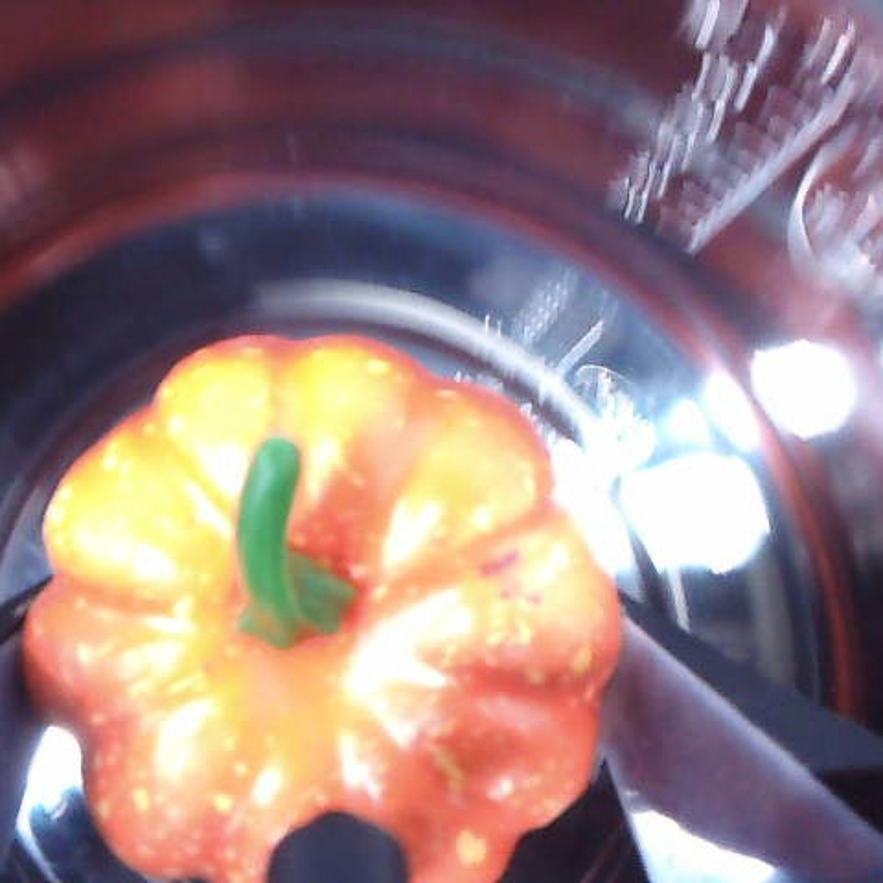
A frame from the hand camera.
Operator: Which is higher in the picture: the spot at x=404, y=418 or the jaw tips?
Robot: The spot at x=404, y=418
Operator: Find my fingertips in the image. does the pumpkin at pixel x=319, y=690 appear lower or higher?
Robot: Lower
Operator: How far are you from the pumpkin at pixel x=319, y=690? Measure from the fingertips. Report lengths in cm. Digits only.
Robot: 3.9
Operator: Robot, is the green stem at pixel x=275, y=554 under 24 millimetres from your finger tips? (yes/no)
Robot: No
